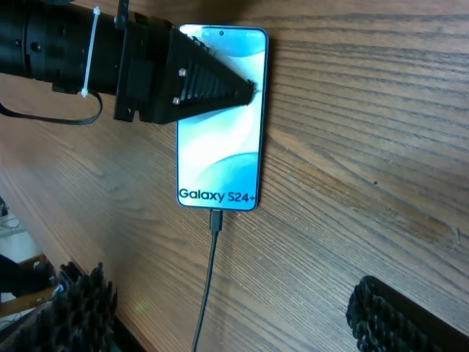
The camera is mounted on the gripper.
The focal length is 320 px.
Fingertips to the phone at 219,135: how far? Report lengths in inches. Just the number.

7.8

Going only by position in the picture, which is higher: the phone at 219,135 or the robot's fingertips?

the phone at 219,135

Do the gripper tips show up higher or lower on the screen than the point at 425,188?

lower

